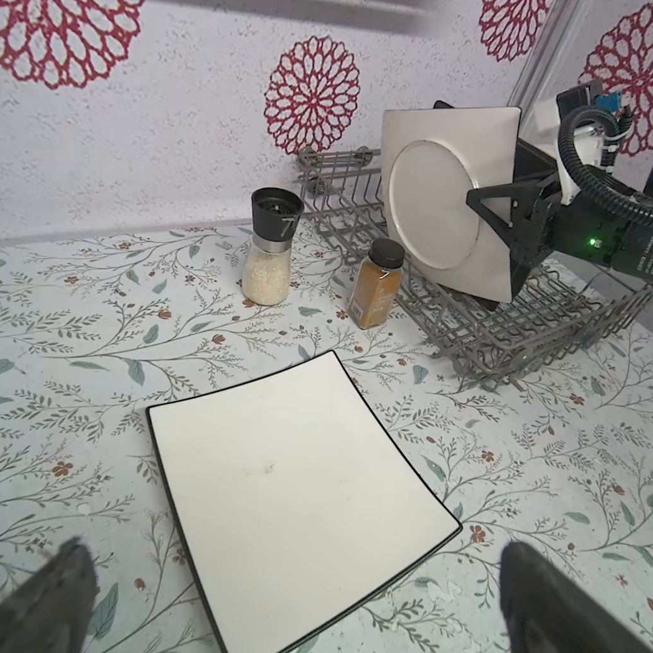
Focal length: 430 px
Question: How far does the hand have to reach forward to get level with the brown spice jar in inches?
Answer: 16.7 inches.

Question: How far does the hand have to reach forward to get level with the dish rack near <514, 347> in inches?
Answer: 13.1 inches.

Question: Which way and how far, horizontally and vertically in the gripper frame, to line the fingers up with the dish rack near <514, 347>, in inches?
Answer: 9.1 inches to the right; 5.4 inches down.

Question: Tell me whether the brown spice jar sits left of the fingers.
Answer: No.

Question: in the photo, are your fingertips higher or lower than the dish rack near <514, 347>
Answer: Lower.

